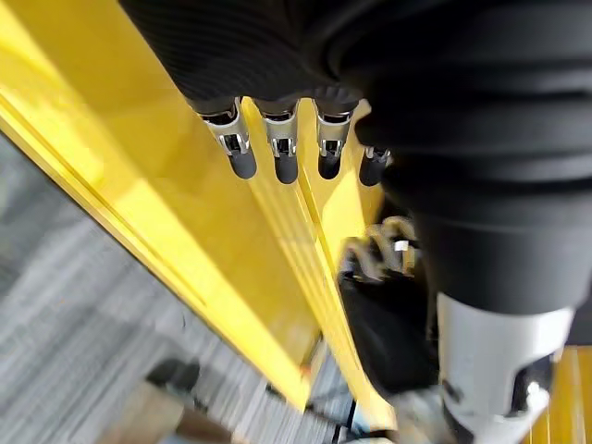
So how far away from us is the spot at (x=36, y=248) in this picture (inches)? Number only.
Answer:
19.6
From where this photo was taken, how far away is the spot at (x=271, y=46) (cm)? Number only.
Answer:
6.7
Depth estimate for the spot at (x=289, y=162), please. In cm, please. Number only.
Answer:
17.5
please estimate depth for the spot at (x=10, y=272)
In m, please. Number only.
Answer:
0.472
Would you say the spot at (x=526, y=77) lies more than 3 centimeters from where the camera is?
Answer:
Yep
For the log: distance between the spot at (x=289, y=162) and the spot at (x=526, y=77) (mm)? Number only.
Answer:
140
